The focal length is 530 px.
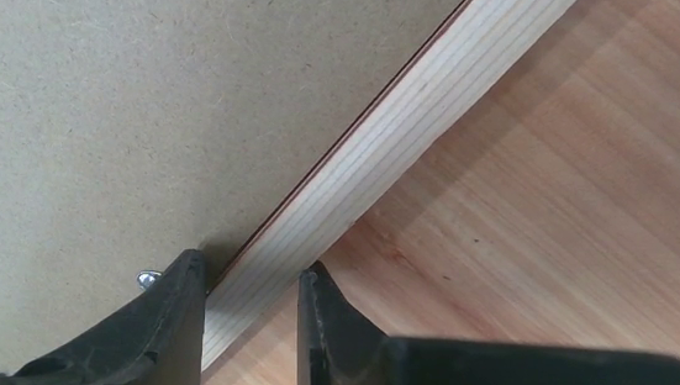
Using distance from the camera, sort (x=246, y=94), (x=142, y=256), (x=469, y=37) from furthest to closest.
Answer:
(x=142, y=256) > (x=246, y=94) > (x=469, y=37)

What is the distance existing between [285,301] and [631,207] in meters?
0.09

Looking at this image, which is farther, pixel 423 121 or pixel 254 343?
pixel 254 343

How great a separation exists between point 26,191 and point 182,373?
8.8 centimetres

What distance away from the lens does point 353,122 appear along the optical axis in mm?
129

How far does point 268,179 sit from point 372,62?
0.04 metres

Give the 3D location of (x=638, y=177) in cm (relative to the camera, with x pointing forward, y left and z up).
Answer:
(13.1, -6.7, 0.3)

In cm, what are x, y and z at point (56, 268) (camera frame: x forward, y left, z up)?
(16.3, 9.4, -2.5)

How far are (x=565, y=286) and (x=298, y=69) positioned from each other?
0.290ft

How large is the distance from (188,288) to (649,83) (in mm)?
109

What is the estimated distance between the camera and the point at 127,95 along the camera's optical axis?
13.4 cm

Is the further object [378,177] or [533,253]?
[533,253]

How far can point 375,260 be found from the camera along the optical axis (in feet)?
0.49

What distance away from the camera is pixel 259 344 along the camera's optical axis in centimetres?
16.7

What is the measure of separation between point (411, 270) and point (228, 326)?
0.173 feet

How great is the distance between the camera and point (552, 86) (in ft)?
0.41

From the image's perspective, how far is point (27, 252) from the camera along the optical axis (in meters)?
0.16

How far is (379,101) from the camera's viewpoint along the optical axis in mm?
120

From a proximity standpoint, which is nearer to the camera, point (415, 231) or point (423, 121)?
point (423, 121)

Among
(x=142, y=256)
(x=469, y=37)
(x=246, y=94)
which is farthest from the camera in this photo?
(x=142, y=256)

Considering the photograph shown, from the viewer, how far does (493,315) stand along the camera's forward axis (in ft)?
0.50

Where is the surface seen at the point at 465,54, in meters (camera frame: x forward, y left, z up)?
(0.109, -0.024, 0.027)

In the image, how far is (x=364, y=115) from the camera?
0.410 ft
